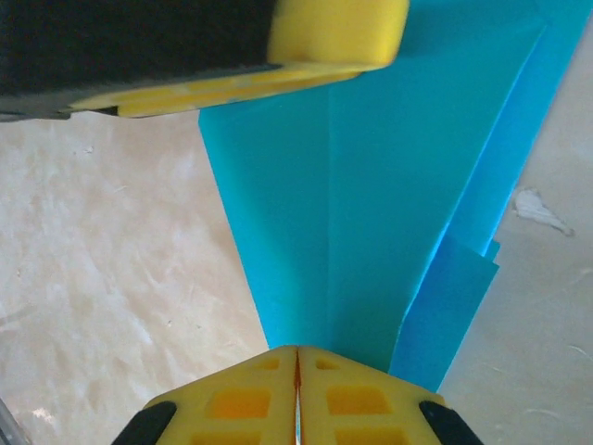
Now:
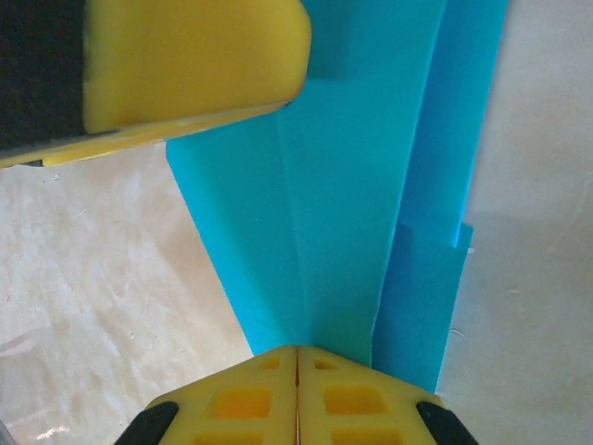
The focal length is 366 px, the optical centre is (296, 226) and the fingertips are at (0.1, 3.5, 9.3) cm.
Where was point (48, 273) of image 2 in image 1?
[71, 251]
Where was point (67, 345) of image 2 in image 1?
[88, 327]
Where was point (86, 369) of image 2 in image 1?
[110, 354]
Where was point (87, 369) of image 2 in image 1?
[111, 354]
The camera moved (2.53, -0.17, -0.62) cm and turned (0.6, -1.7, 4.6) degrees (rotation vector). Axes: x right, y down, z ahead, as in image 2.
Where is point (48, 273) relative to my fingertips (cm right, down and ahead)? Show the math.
In image 1: (71, 251)
Lens distortion: small
Without the rotation = (71, 251) rotated by (-0.6, 1.7, -4.6) degrees = (88, 272)
Parallax in x = 88 − 48 = 40 px
Pixels from centre = 88 − 296 = -208 px
Depth = (focal length × move right − pixels from centre × move ahead) / parallax = (366 × 2.53 − (-208) × (-0.62)) / 40 = (925.98 − 128.96) / 40 = 797.02 / 40 = 19.9 cm
Right of the camera ≈ -13.7 cm
Down from the camera ≈ 2.6 cm
From the fingertips = (right, down, depth) − fingertips = (-13.7, 2.6, 19.9) − (0.1, 3.5, 9.3) = (-13.8, -0.9, 10.6) cm
If I closed now, would that point be between the fingertips? no
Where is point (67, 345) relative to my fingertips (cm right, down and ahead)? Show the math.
In image 1: (88, 327)
Lens distortion: small
Without the rotation = (88, 327) rotated by (-0.6, 1.7, -4.6) degrees = (110, 345)
Parallax in x = 110 − 67 = 43 px
Pixels from centre = 110 − 296 = -186 px
Depth = (focal length × move right − pixels from centre × move ahead) / parallax = (366 × 2.53 − (-186) × (-0.62)) / 43 = (925.98 − 115.32) / 43 = 810.66 / 43 = 18.9 cm
Right of the camera ≈ -12.0 cm
Down from the camera ≈ 6.2 cm
From the fingertips = (right, down, depth) − fingertips = (-12.0, 6.2, 18.9) − (0.1, 3.5, 9.3) = (-12.1, 2.7, 9.6) cm
If I closed now, would that point be between the fingertips? no
